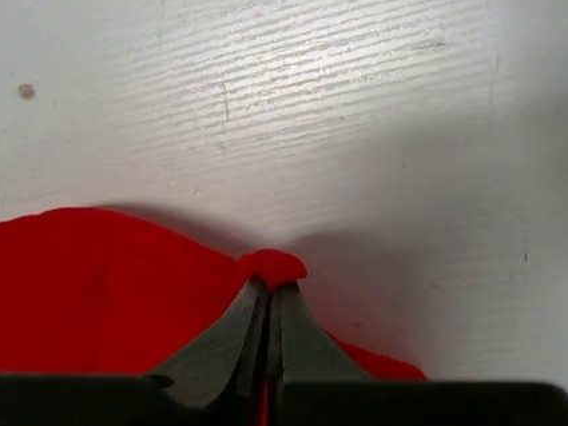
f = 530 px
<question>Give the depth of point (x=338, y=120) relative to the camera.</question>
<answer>177 millimeters.</answer>
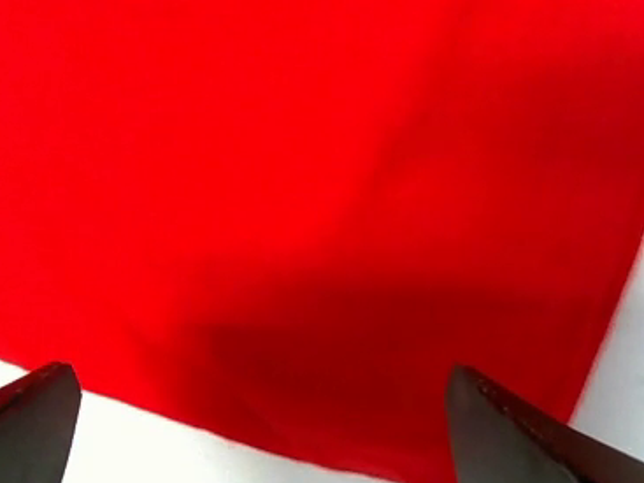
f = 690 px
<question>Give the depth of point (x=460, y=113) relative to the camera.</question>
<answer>158 millimeters.</answer>
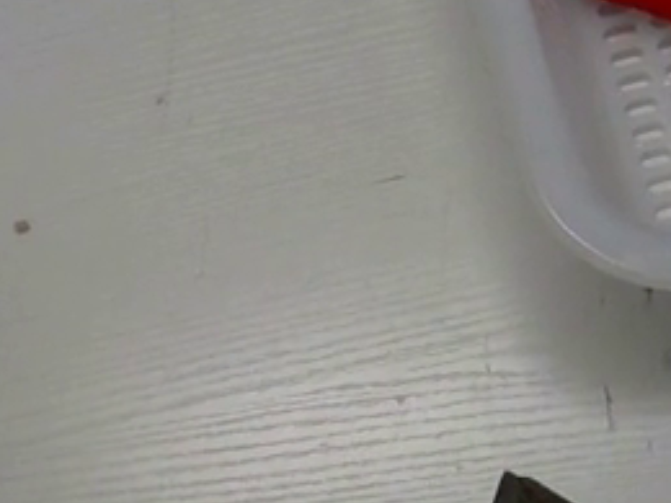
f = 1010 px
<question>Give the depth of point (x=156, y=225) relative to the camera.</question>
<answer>385 millimeters.</answer>
